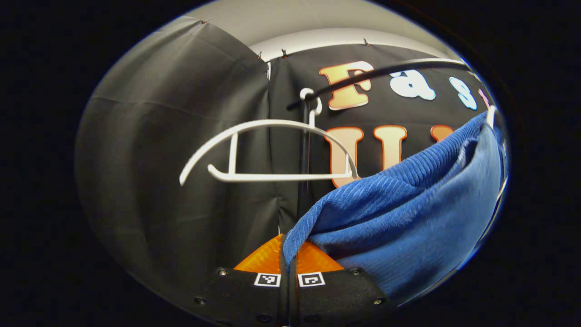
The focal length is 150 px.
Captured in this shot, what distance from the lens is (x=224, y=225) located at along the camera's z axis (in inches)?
18.01

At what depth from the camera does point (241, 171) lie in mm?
568

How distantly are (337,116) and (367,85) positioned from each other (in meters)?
0.24

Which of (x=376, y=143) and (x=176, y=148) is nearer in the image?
(x=176, y=148)

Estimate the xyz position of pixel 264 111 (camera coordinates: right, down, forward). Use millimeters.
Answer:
(-142, -340, 750)

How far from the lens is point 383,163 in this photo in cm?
46.6

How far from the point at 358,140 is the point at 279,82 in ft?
2.05

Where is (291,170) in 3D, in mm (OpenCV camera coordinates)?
(9, 30, 723)

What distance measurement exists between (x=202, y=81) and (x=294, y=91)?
0.49 m

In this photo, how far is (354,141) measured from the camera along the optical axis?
1.718 ft

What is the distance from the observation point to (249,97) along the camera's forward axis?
647 mm

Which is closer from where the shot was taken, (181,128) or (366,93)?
(181,128)

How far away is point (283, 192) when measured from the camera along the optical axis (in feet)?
2.39

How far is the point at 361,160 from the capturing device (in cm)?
51.2

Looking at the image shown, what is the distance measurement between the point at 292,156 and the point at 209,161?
40.4 centimetres

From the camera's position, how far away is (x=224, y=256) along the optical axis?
0.42 meters

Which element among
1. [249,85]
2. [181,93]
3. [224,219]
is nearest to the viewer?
[181,93]
